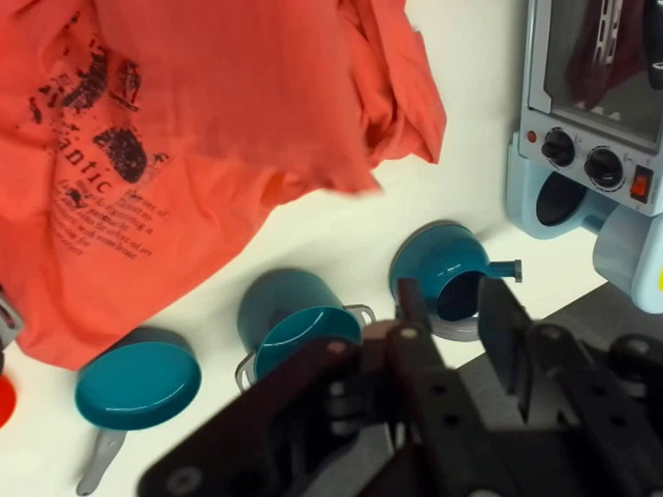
Input: How far from the camera would you say the surface at (166, 234) is? (in inches) Tell me briefly.
Output: About 17.3 inches from the camera.
Input: Are the camera and the surface at (561, 241) more than 71 inches apart?
Output: Nope
Input: Which is further off, the surface at (41, 423) or the surface at (368, 389)? Answer in a sentence.
Output: That's the surface at (41, 423).
Input: Compared with the surface at (262, 212), is the surface at (109, 94) closer to the camera?
Output: Yep
Input: Estimate how far from the lens the surface at (29, 272) is. (in inches) Tell me briefly.
Output: Roughly 16.0 inches.
